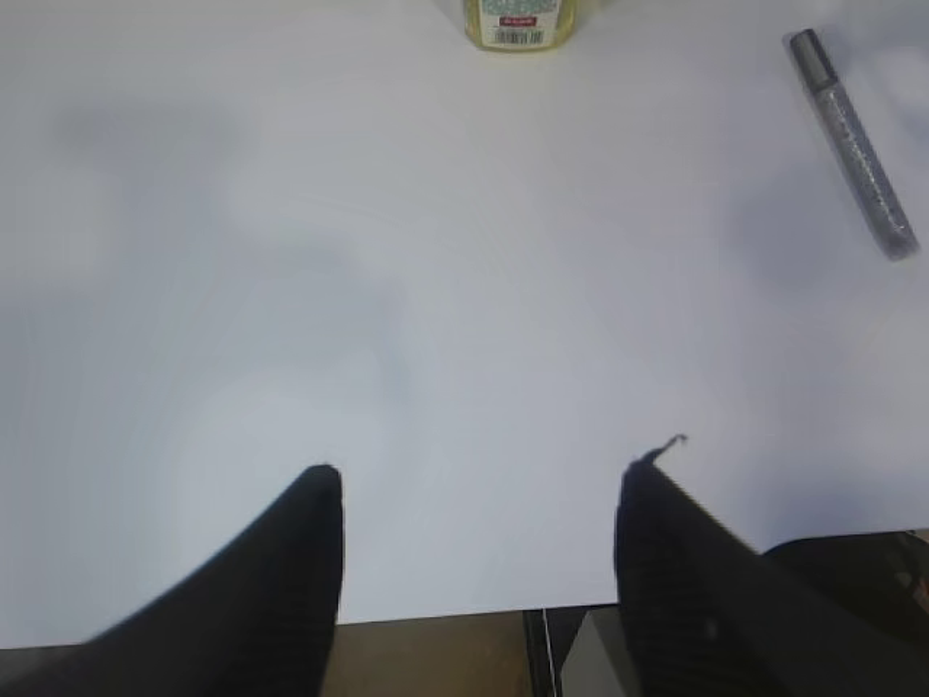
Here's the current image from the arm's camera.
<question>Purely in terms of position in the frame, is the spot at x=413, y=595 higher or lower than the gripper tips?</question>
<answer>The spot at x=413, y=595 is lower in the frame.</answer>
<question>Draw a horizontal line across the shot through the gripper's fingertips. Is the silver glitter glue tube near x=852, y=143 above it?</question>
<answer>Yes.</answer>
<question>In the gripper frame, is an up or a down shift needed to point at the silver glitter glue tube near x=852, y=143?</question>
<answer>You'd move up.</answer>
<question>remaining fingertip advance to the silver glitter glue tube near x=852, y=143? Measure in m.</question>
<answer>That'd be 0.284m.</answer>
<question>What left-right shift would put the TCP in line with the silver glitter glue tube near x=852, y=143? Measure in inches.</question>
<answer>Best guess: 7.8in right.</answer>
